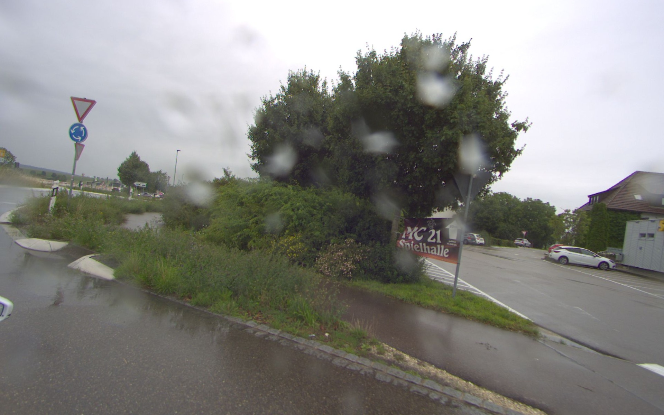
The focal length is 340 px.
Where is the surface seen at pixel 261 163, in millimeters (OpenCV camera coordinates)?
(-2774, -1997, 13240)

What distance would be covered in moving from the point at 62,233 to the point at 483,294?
967cm

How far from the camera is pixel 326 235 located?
994cm

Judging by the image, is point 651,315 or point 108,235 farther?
point 651,315

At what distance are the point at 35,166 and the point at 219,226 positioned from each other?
17.5 ft

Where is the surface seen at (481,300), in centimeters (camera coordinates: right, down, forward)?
(320, 174, 735)

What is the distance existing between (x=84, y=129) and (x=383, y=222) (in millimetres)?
9801

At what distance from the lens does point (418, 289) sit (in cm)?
763

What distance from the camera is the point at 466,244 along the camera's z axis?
24.4ft

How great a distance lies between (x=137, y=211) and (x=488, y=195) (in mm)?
16940

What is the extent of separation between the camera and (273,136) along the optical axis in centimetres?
1230

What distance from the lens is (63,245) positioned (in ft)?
22.6

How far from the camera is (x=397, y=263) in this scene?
842cm

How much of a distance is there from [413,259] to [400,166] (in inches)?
92.7

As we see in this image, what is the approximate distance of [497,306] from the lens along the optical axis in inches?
278

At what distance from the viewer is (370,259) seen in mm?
9074

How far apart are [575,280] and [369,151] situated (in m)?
11.6

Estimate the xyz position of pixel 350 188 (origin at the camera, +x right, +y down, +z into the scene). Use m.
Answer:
(0.46, -0.72, 9.01)

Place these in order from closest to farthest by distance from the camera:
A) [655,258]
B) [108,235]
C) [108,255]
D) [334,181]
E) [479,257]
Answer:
1. [108,255]
2. [108,235]
3. [334,181]
4. [479,257]
5. [655,258]

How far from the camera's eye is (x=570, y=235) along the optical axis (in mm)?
29695

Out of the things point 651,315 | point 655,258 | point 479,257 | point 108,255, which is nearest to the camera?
point 108,255

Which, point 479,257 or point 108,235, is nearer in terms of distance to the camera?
point 108,235

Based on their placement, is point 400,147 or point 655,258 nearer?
point 400,147
